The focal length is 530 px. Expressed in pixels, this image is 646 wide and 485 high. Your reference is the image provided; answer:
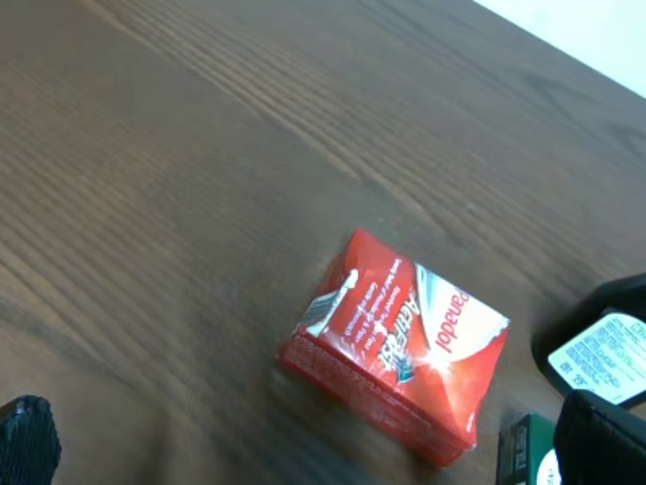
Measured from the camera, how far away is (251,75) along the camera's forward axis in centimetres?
35.6

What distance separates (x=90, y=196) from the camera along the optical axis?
0.25 meters

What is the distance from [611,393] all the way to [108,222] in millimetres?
255

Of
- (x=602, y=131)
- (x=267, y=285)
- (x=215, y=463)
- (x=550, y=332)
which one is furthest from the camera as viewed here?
(x=602, y=131)

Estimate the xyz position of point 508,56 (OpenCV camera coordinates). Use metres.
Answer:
(0.173, -0.175, 0.503)

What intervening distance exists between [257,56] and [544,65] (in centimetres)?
29.7

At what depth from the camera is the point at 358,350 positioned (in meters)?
0.21

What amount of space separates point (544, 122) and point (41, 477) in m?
0.45

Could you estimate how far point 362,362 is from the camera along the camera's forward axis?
0.700ft

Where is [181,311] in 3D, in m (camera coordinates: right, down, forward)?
(-0.064, 0.031, 0.234)

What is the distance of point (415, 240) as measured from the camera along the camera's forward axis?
0.31 m

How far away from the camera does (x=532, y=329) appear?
299 millimetres

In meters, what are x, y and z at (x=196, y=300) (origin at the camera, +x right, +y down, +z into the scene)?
(-0.058, 0.026, 0.240)

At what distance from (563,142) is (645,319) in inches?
9.45

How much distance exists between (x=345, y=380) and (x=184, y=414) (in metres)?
0.07

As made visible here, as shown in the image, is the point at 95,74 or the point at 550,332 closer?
the point at 550,332

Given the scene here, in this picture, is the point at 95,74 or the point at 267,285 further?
the point at 95,74

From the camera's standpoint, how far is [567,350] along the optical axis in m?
0.27

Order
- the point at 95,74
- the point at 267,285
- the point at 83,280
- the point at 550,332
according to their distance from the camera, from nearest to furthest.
the point at 83,280, the point at 267,285, the point at 550,332, the point at 95,74

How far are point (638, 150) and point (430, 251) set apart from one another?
278 mm

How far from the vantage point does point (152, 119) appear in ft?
0.98

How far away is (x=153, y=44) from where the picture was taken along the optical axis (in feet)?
1.12
